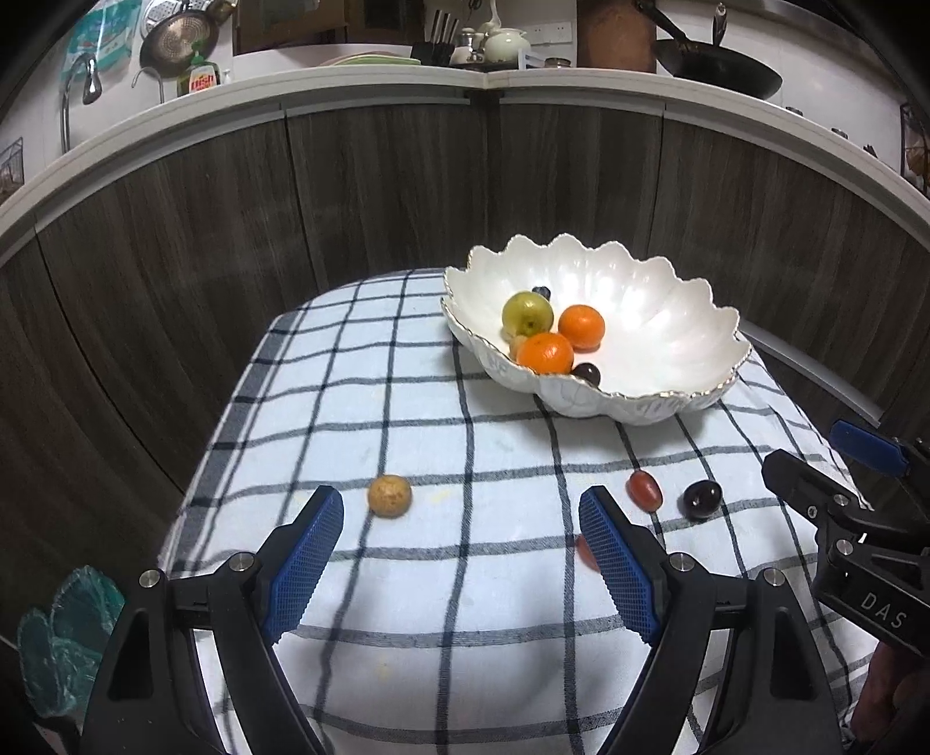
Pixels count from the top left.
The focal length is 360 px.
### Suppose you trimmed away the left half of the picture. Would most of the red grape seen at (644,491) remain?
yes

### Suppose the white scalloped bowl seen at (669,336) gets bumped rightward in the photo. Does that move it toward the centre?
no

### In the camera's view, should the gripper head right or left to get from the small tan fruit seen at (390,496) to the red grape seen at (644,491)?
right

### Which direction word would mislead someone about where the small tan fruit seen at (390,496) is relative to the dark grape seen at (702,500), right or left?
right

